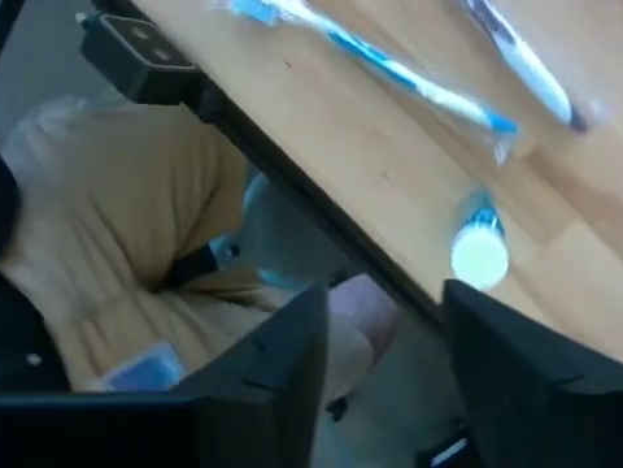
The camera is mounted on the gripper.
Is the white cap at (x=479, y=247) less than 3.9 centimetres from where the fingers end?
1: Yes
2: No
2
